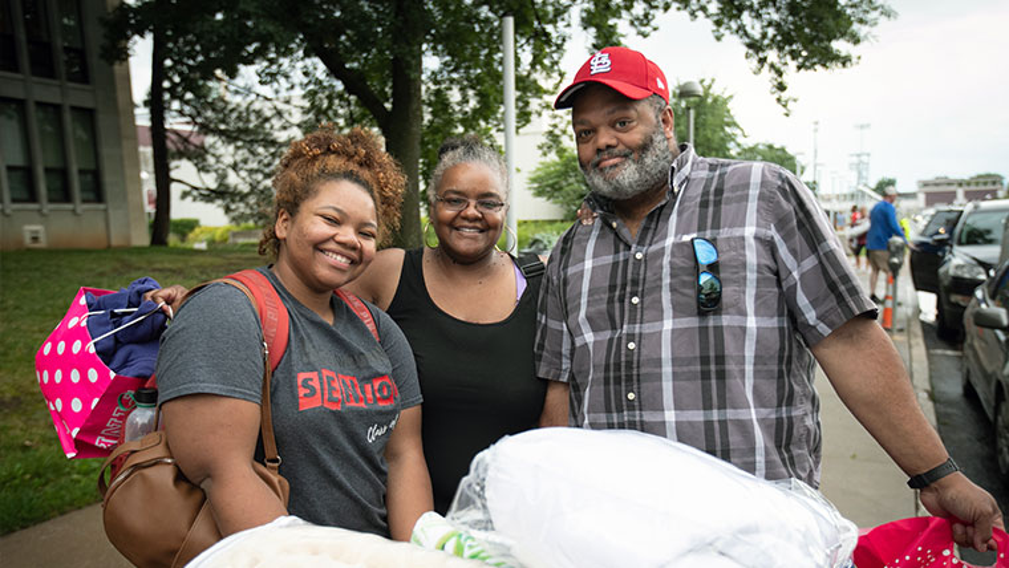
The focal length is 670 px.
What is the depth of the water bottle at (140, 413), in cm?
173.3
